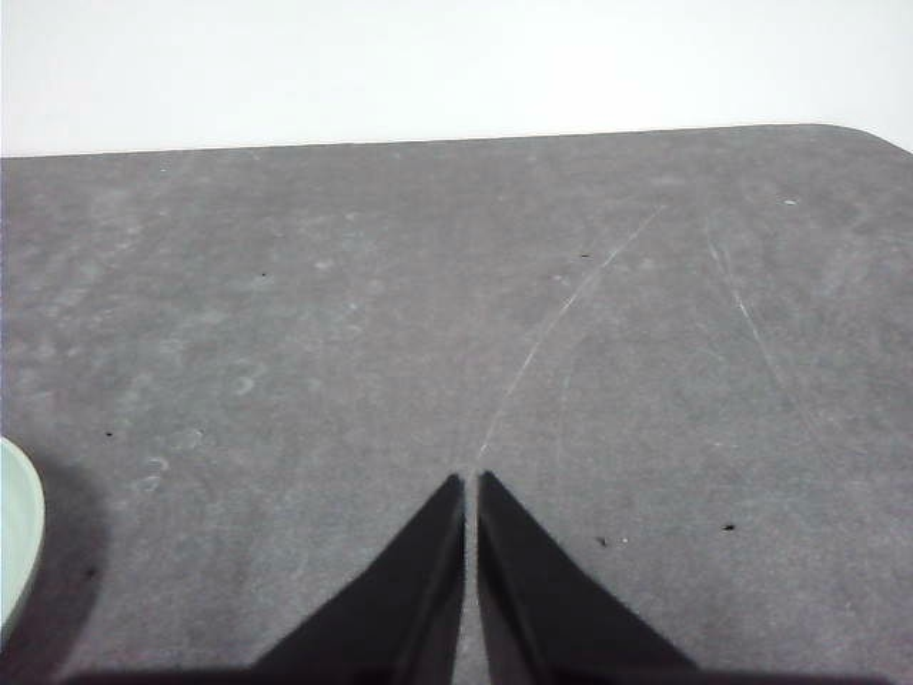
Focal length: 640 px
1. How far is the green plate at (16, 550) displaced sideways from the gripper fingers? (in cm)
17.1 cm left
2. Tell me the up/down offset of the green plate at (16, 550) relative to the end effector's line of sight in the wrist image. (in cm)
8.9 cm down
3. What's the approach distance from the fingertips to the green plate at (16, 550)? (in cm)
approx. 9.3 cm
